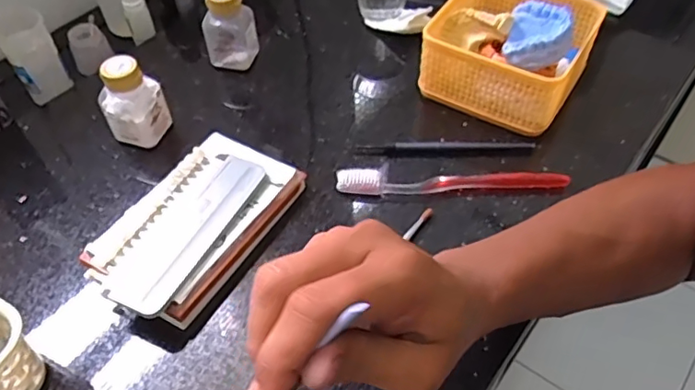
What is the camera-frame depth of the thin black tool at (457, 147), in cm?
49.8
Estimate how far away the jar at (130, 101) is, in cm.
48.0
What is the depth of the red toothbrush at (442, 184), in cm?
46.9
